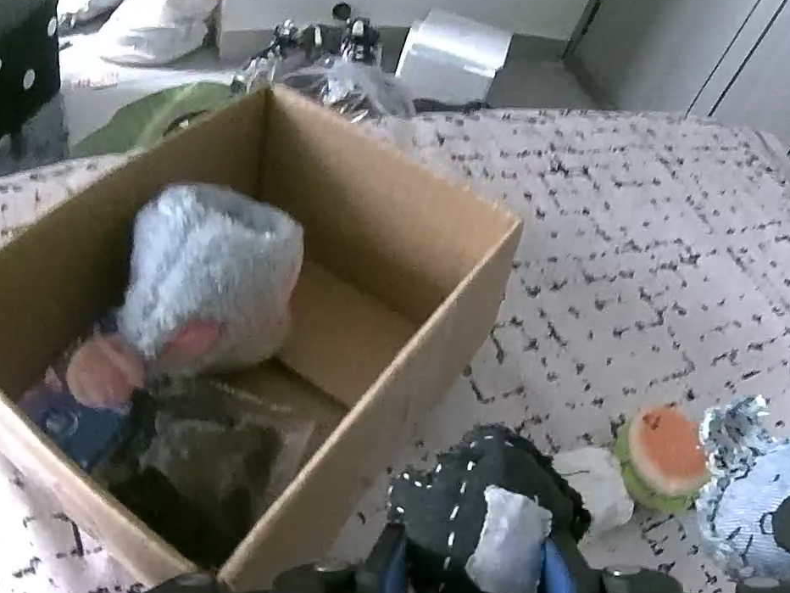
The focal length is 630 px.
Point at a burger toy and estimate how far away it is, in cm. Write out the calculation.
Location: (660, 457)
Endpoints: (642, 408), (684, 510)
Span in the image = sqrt((684 - 642)**2 + (510 - 408)**2) = 110 px
Physical span ~ 5.6 cm
Depth = focal length * physical span / span in the image = 630 * 5.6 / 110 = 32.1 cm
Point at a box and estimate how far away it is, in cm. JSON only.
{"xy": [394, 367], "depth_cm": 20.0}
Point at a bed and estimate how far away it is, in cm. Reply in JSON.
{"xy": [699, 266], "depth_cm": 43.9}
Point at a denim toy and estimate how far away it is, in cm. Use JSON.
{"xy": [751, 495], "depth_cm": 18.2}
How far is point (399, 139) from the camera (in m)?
0.406
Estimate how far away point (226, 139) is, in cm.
27.2
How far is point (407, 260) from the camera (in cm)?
30.4
